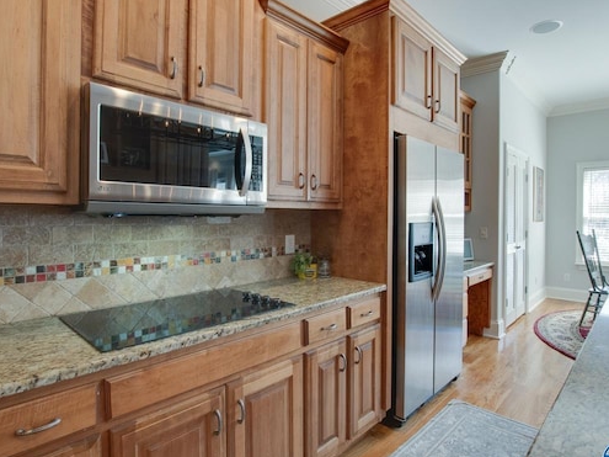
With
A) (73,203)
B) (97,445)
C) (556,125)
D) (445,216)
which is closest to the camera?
(97,445)

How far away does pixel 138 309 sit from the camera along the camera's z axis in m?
1.76

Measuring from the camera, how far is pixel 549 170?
5879mm

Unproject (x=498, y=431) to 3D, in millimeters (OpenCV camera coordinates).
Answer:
(1215, 1265, 2314)

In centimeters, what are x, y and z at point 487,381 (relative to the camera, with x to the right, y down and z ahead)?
(150, 124, 302)

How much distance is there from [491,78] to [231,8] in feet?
11.3

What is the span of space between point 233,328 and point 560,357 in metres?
3.46

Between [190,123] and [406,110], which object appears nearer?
[190,123]

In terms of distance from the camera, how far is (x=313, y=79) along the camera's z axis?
7.41ft

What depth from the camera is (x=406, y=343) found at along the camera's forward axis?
2.37 metres

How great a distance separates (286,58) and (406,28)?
866mm

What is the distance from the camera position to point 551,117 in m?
5.84

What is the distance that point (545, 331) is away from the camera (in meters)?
4.20

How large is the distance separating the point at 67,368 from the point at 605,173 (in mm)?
6867

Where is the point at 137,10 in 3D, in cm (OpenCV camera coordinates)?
(-65, -85, 152)

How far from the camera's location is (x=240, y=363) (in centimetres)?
155

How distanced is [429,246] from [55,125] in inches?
83.8

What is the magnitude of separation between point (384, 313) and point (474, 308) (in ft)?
7.76

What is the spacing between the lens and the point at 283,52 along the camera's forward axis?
6.86 ft

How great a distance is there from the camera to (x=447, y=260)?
263cm

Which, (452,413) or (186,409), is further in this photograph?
(452,413)

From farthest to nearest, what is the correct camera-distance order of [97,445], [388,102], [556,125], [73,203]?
[556,125] → [388,102] → [73,203] → [97,445]

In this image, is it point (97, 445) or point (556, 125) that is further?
point (556, 125)
